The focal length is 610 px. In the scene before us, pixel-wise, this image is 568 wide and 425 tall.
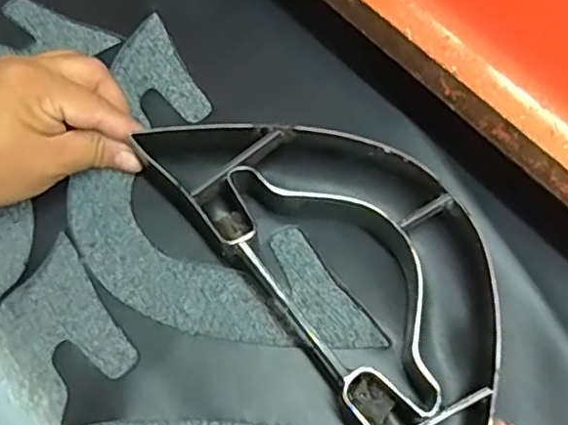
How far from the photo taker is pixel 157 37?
41.2 centimetres

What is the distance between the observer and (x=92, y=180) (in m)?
0.369

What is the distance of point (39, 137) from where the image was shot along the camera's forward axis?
0.332m

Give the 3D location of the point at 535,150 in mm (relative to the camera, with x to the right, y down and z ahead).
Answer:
(126, -31, 310)

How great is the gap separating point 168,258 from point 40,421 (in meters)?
0.109

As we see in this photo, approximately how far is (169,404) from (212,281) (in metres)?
0.071

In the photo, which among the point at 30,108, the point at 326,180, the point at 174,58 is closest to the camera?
the point at 30,108

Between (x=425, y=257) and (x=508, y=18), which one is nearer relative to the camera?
(x=508, y=18)

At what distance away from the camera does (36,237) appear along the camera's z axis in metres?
0.355

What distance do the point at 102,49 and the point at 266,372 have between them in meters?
0.238

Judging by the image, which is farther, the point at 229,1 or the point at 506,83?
the point at 229,1

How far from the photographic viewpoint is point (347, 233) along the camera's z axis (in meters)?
0.360

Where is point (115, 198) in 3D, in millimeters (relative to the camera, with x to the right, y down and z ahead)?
(-100, -8, 367)

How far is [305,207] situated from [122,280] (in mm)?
114

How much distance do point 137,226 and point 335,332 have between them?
0.431 feet

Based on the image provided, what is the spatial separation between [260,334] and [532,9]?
210 mm

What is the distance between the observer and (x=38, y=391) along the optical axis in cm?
32.2

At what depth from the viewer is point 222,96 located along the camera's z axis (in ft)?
1.300

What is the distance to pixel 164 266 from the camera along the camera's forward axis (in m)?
0.352

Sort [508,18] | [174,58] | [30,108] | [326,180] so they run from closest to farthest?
[508,18], [30,108], [326,180], [174,58]

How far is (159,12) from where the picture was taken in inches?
16.50

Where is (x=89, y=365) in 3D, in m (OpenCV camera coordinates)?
(-0.105, 0.083, 0.329)

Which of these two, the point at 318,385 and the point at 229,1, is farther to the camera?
the point at 229,1
